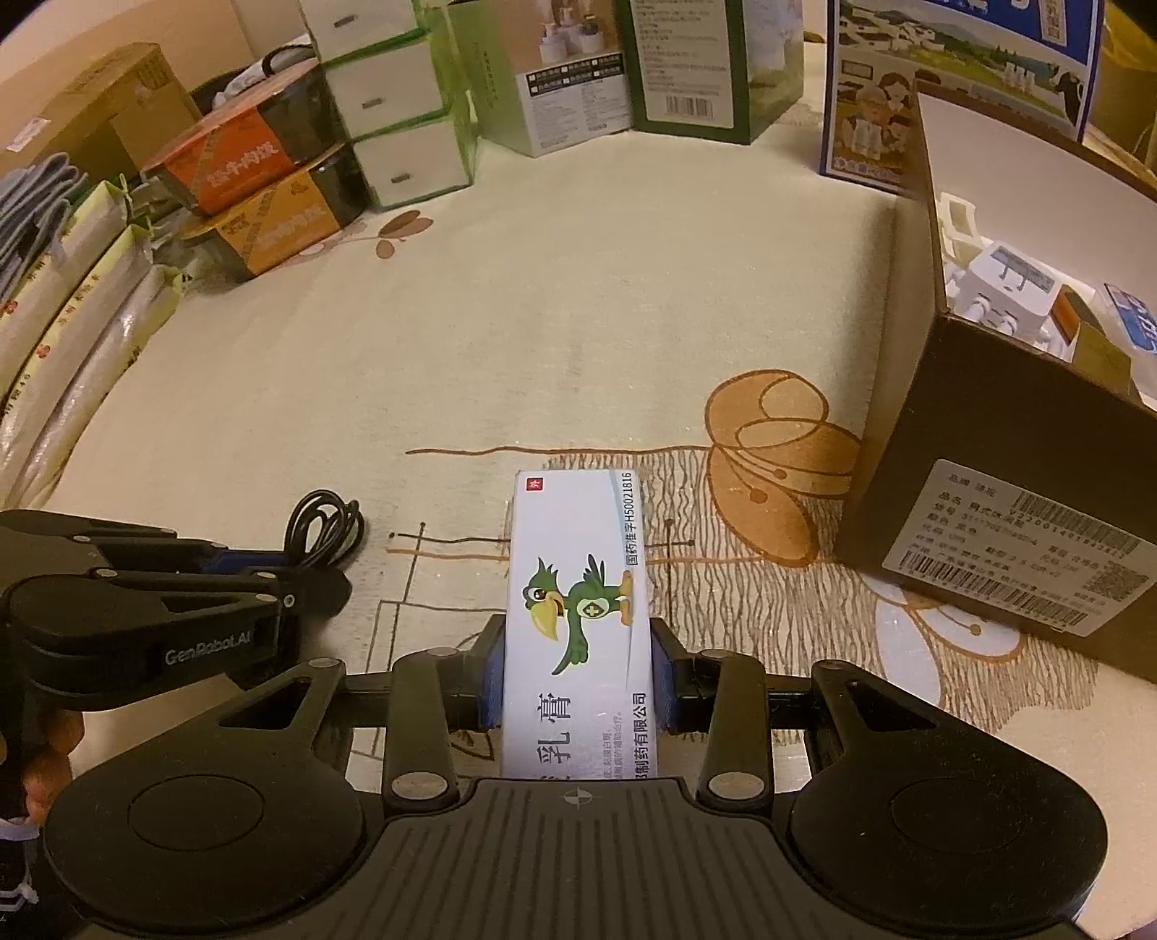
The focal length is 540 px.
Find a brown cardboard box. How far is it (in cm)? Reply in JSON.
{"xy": [998, 439], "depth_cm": 10.8}
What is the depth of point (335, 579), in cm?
20.5
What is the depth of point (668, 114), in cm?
43.5
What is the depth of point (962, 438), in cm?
11.6
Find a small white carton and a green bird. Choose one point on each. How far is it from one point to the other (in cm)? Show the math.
Small white carton: at (576, 687), depth ≈ 11.8 cm
Green bird: at (592, 599), depth ≈ 12.9 cm
Offset across the image ≈ 1.9 cm
Depth offset = 12.9 − 11.8 = 1.1 cm
Distance = √(offset across the image² + depth offset²) = √(1.9² + 1.1²) = 2.2 cm
